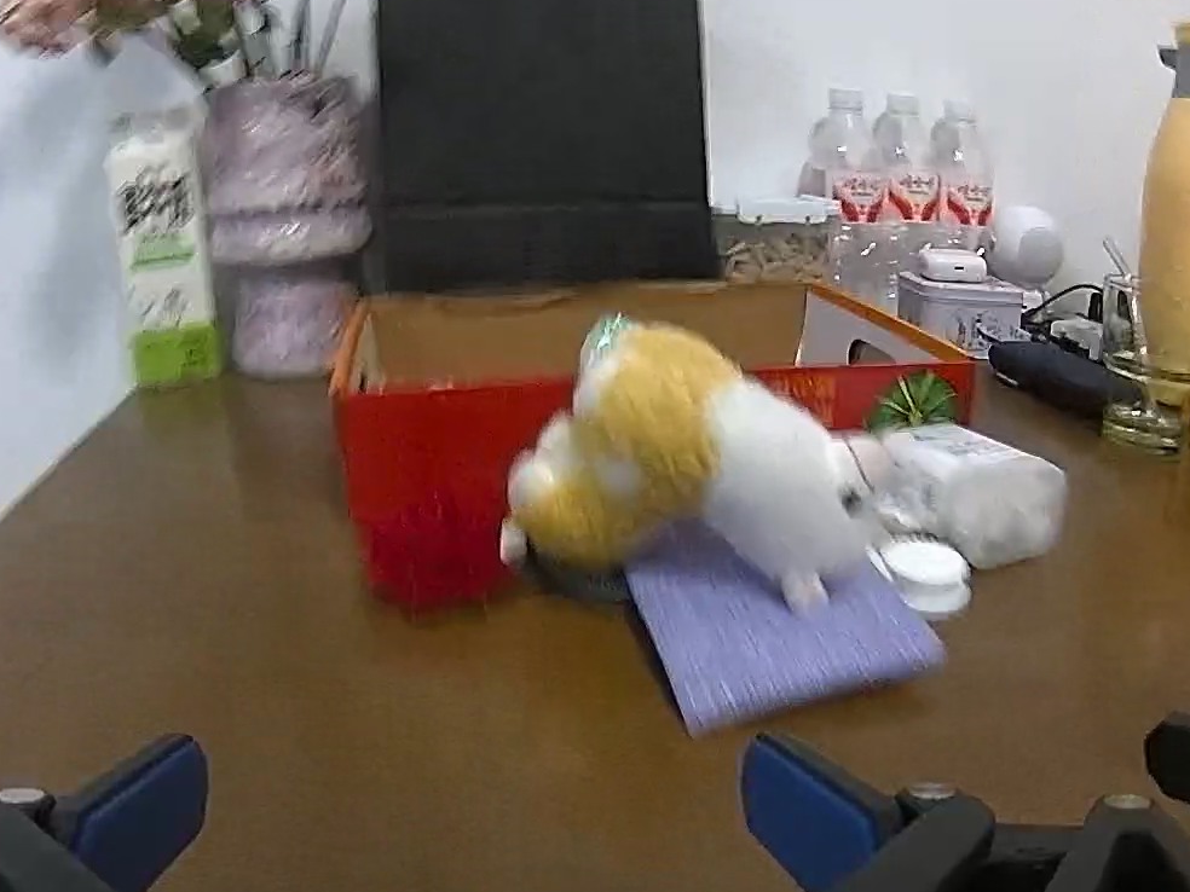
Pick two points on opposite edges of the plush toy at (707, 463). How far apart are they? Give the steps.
Actual size ≈ 11.9 cm
Opposite edges: (542, 435), (864, 490)
Apparent size = √((864 - 542)² + (490 - 435)²) = 327 px
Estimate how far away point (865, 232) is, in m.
0.723
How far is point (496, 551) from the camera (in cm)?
37.1
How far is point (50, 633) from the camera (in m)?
0.362
